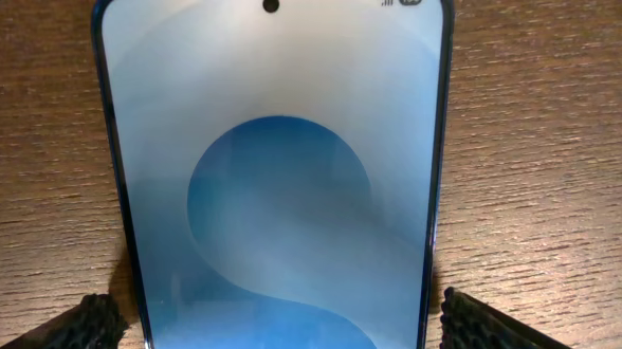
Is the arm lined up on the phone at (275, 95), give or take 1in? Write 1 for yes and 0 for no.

0

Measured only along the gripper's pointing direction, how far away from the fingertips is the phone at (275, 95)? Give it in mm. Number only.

11

